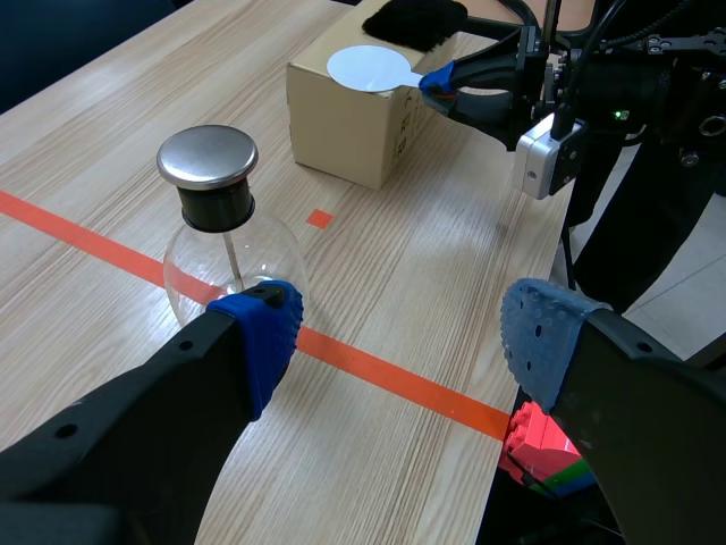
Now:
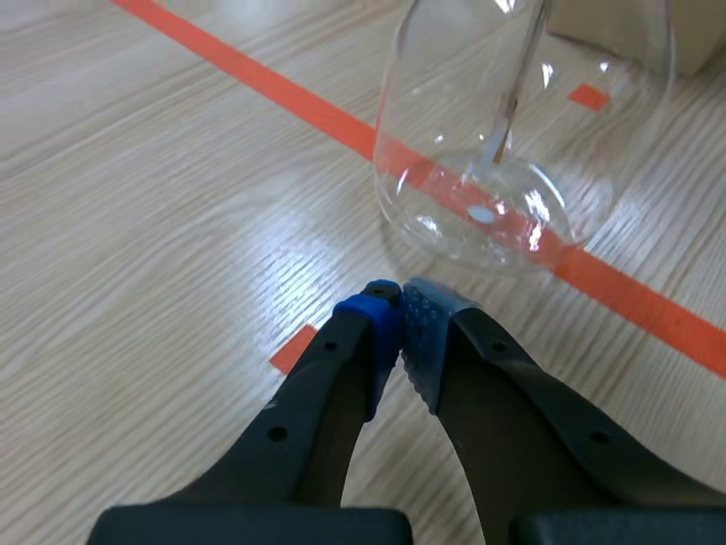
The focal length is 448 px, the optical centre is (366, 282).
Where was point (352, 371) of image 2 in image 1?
on the gripper
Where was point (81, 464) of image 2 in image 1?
hidden
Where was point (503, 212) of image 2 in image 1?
hidden
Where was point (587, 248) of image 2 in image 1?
[308, 325]
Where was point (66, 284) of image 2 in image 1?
[3, 427]
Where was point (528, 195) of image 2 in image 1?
hidden
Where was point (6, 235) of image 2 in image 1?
out of view
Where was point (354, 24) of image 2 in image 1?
[162, 187]
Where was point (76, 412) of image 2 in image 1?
hidden
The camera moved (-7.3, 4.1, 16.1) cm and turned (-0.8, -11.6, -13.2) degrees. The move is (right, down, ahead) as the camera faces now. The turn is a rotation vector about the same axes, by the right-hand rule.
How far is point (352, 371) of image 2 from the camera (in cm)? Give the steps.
Same point in image 1: it moves with the camera, so can't triangulate
Depth ≈ 8.8 cm
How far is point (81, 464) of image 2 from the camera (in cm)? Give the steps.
Same point in image 1: hidden, so can't triangulate
Depth ≈ 13.6 cm
